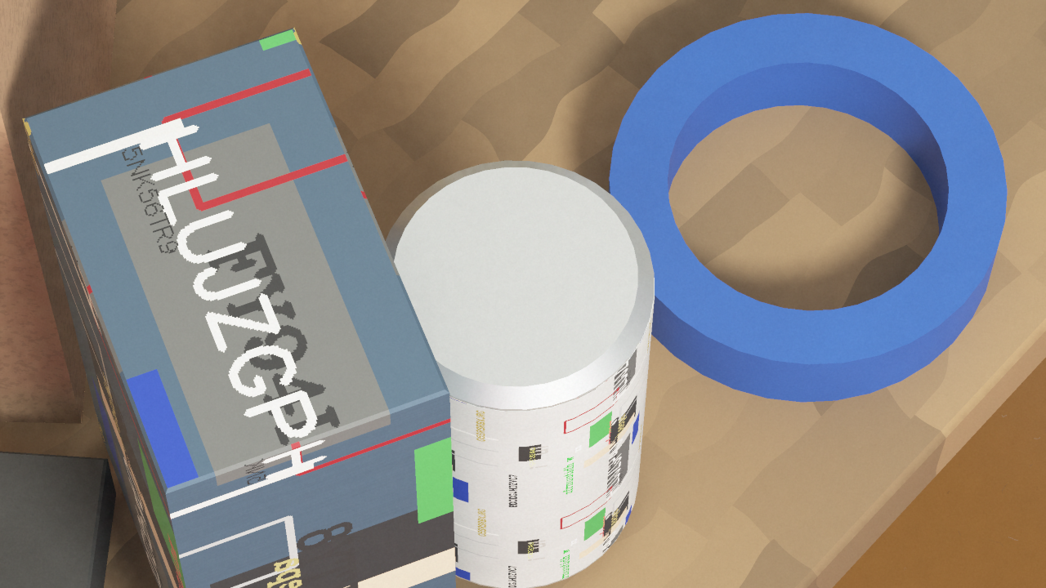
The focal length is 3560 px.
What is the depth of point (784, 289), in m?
0.97
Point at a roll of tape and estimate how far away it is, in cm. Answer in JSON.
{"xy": [864, 91], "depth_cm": 98.3}
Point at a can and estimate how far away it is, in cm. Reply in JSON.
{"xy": [533, 361], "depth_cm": 82.8}
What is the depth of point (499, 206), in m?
0.85
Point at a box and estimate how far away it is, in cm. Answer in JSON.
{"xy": [248, 331], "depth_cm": 77.2}
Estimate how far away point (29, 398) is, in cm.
94.1
